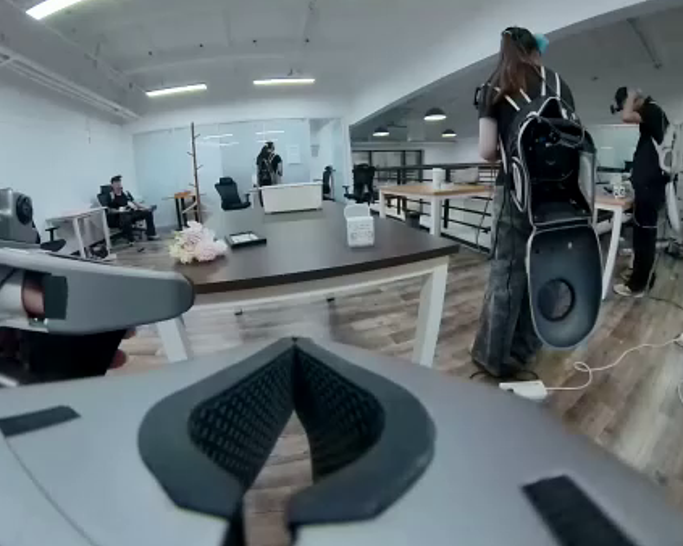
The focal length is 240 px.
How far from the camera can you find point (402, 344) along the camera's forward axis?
1.43 m

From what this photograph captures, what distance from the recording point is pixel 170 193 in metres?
4.31

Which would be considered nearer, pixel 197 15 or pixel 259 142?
pixel 197 15

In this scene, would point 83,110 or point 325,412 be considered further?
point 83,110

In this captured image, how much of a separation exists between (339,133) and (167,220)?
454.0 cm

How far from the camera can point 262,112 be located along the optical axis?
4436 millimetres

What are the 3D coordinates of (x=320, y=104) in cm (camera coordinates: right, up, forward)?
(-38.0, 384.6, 474.5)

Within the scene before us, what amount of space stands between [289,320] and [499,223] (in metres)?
1.35

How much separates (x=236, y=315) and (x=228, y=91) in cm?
514.0

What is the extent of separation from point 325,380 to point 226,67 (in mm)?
6158

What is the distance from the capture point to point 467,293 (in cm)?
190.6

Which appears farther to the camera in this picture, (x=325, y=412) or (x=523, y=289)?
(x=523, y=289)

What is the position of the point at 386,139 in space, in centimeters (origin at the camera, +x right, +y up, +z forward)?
(121.4, 323.5, 548.4)

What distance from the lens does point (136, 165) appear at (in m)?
3.89

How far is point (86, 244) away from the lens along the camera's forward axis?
2.76m

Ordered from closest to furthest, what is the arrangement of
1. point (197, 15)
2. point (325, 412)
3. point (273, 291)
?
1. point (325, 412)
2. point (273, 291)
3. point (197, 15)

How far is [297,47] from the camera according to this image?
3.53 m

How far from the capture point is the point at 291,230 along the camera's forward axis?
86.4 cm

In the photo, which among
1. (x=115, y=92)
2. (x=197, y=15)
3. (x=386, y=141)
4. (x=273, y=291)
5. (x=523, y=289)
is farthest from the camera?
(x=386, y=141)

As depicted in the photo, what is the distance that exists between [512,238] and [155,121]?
6.35m

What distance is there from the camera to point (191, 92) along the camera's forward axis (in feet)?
12.39

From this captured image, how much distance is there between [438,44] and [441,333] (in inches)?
131.32

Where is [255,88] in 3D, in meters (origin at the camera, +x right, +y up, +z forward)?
(-1.804, 4.053, 4.176)
